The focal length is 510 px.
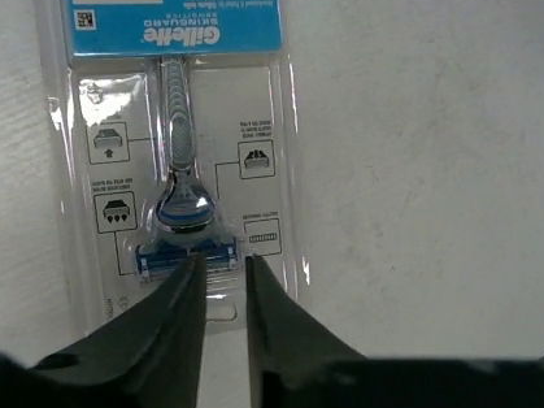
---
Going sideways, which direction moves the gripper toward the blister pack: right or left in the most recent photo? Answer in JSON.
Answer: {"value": "left"}
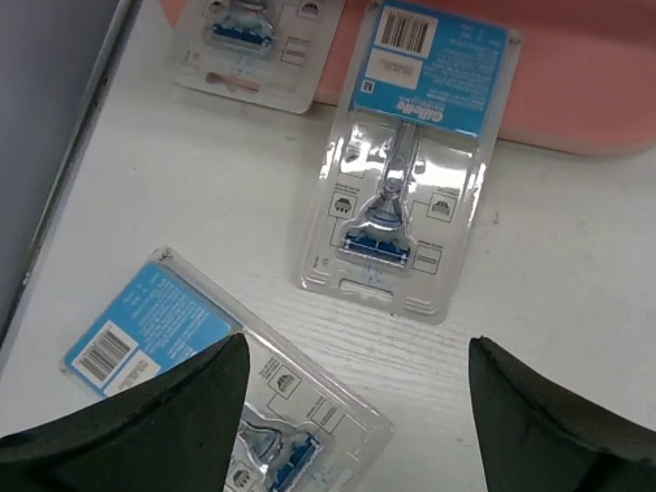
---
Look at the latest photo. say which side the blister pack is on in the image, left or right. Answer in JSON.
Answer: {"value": "right"}
